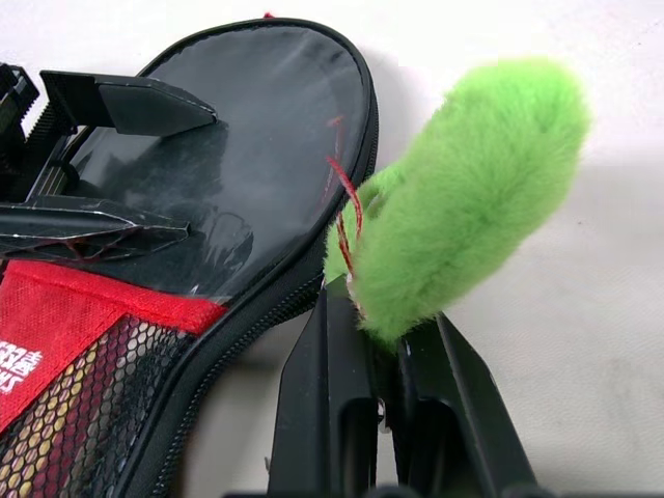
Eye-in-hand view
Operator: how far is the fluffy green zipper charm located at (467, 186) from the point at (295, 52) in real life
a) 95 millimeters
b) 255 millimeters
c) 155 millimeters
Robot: c) 155 millimeters
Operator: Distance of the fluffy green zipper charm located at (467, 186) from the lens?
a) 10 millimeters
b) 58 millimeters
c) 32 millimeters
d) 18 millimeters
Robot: b) 58 millimeters
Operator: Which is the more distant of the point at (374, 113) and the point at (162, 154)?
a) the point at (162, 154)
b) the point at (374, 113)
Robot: a) the point at (162, 154)
